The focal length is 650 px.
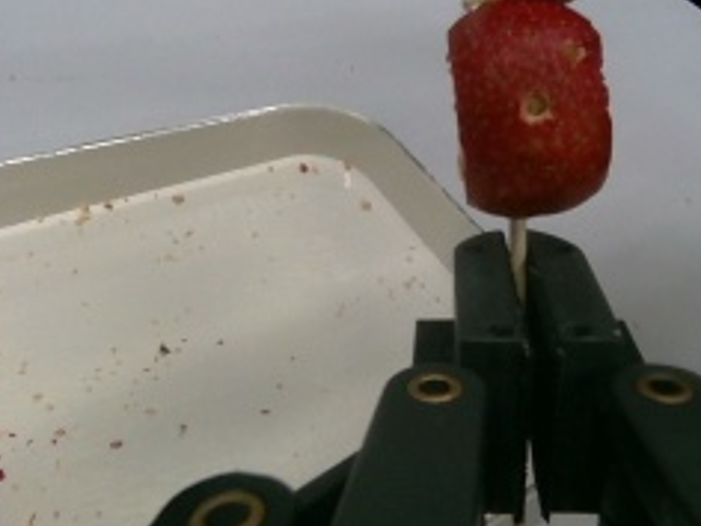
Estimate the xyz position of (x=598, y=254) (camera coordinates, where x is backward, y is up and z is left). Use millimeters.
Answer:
(-233, 3, -94)

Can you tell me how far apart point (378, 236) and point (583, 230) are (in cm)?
8.4

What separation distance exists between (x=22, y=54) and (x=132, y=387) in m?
0.153

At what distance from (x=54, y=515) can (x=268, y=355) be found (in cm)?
5.9

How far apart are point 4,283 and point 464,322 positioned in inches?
5.78

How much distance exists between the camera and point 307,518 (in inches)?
2.55

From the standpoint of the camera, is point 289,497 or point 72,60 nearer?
point 289,497

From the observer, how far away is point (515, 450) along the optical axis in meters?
0.077

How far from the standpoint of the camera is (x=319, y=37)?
303 mm

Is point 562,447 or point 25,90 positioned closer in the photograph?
point 562,447

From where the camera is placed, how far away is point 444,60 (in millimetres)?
309

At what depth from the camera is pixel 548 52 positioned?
0.077 meters

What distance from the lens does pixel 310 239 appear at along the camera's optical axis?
21.0 centimetres

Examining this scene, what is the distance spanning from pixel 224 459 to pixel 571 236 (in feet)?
0.491

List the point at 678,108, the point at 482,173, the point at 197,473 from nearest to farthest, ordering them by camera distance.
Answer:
the point at 482,173
the point at 197,473
the point at 678,108

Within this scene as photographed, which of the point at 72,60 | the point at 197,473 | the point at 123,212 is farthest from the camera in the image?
the point at 72,60

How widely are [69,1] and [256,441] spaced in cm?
21.7

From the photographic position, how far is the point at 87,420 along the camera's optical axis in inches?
6.32

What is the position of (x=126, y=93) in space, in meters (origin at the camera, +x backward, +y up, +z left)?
(-0.249, 0.063, 0.081)

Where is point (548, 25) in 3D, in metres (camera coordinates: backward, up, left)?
(-0.078, 0.030, -0.025)

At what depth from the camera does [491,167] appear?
0.082 m

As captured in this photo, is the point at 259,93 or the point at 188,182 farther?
the point at 259,93

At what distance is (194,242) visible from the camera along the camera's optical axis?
20.2 cm
